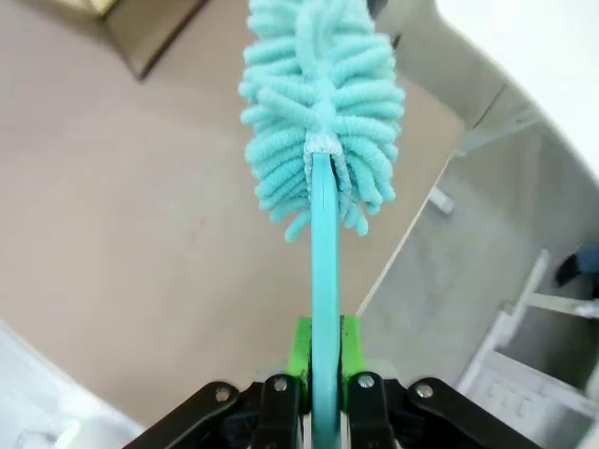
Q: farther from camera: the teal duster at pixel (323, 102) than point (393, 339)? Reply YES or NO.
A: NO
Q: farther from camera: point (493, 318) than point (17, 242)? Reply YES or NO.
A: YES
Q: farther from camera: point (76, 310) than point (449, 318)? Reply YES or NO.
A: NO
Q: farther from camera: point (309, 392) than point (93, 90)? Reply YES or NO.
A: NO
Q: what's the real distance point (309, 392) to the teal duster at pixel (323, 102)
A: 99 millimetres
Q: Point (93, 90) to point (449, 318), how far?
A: 1421 millimetres
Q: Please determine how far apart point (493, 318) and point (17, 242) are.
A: 1616 millimetres
